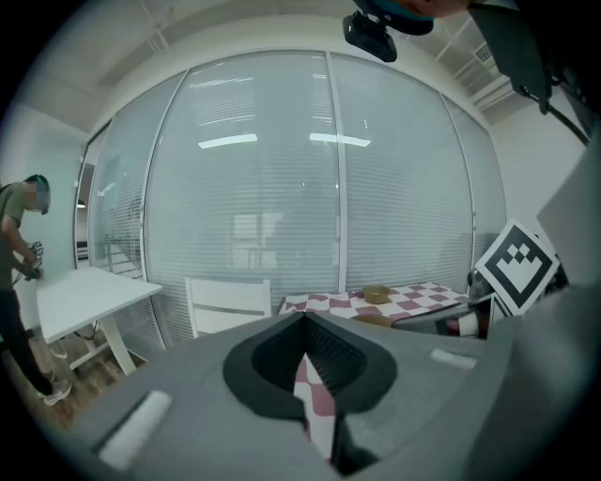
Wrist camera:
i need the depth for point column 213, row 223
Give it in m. 0.54 metres
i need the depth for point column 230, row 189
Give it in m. 0.54 metres
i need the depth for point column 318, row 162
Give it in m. 0.56 metres
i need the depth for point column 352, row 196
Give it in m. 0.59 metres
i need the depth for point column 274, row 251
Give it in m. 0.57 metres
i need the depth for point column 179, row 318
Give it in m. 0.54 metres
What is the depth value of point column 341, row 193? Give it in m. 0.57 metres
